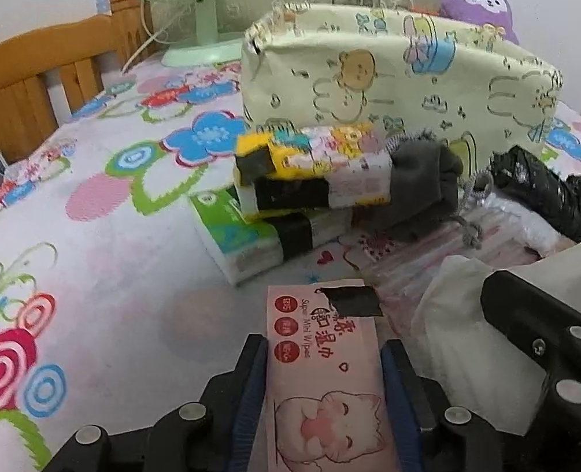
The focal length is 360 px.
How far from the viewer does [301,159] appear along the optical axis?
6.57 inches

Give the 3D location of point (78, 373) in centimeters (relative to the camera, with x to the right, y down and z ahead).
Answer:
(-10.1, 6.2, 13.6)

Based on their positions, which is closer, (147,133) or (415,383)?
(415,383)

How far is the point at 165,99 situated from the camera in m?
0.379

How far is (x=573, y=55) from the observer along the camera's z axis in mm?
550

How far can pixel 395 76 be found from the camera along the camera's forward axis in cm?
17.7

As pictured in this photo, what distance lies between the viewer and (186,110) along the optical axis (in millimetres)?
345

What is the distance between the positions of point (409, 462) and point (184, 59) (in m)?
0.563

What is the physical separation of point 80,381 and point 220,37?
1.907 feet

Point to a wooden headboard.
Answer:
(11, 87)

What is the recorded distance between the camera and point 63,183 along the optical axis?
258 millimetres

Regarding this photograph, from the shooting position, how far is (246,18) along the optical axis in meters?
0.592

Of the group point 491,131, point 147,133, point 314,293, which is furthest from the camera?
point 147,133

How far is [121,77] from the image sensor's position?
1.593 feet

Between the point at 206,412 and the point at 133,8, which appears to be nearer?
the point at 206,412

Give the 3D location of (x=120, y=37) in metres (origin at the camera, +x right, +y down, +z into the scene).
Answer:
(-0.342, -0.392, 0.565)

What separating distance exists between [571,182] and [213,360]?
0.789 ft

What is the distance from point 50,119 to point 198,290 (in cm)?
82.2
